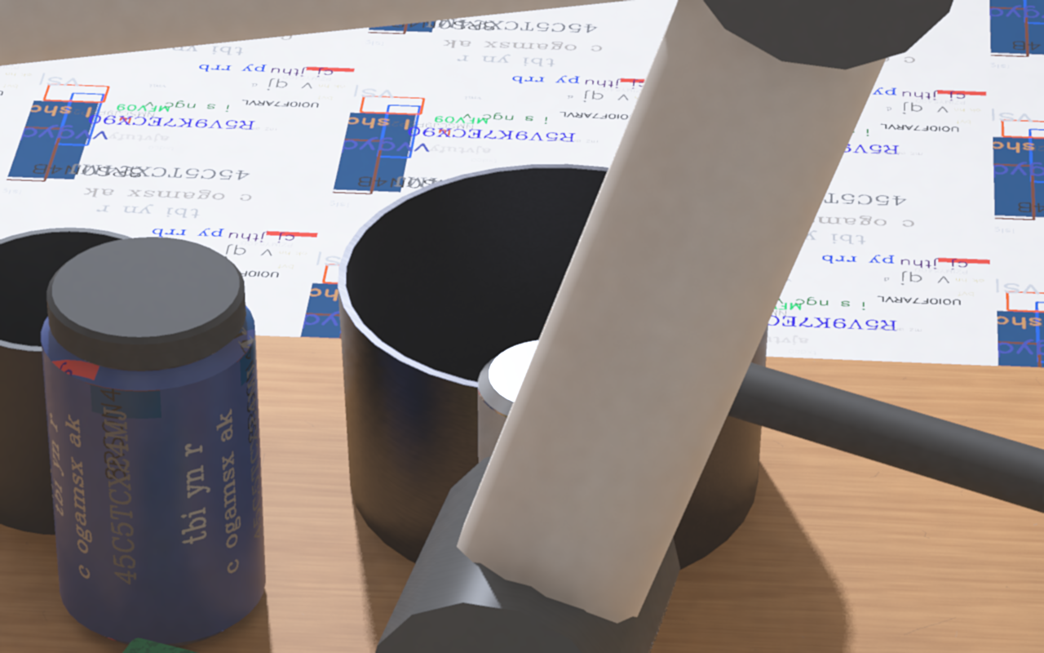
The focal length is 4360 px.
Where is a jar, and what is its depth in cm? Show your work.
Location: (154, 441)
Edges: (144, 237), (161, 643)
Apparent size = √((161 − 144)² + (643 − 237)²) = 406 px
True size ≈ 15.4 cm
Depth = focal length × true size ÷ apparent size = 4360 × 15.4 ÷ 406 = 165.4 cm
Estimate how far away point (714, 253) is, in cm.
125.9
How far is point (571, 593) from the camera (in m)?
1.338
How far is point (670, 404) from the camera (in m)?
1.293
